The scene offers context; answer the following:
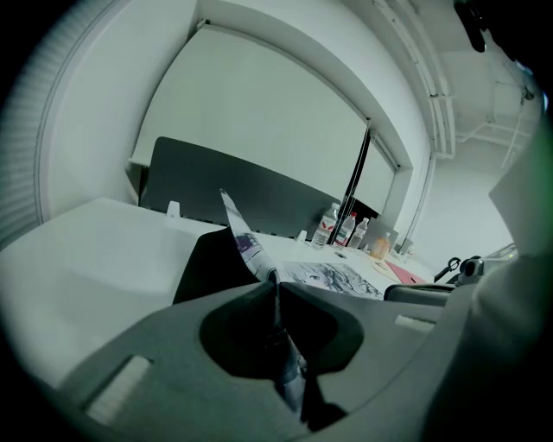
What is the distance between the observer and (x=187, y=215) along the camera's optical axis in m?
0.409

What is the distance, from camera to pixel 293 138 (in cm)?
62.8

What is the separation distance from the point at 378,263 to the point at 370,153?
0.930 metres

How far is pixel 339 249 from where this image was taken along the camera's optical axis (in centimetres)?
68.5

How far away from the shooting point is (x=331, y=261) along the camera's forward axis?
52.2 centimetres

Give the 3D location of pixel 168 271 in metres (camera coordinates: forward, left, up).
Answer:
(0.199, 0.207, -0.100)

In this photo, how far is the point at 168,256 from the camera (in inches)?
9.14

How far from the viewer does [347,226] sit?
660 millimetres

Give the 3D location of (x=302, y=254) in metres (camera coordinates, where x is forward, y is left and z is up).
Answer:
(0.497, -0.104, -0.137)

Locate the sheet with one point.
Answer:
[238,233]

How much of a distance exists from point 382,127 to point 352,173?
0.544m

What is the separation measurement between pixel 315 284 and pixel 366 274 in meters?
0.351

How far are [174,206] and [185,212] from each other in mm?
44

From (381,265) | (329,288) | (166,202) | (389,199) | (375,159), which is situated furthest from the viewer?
(389,199)

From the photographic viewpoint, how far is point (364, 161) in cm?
93.9

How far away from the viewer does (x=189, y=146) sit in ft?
1.095

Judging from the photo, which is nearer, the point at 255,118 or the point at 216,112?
the point at 216,112

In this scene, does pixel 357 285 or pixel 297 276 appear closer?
pixel 297 276
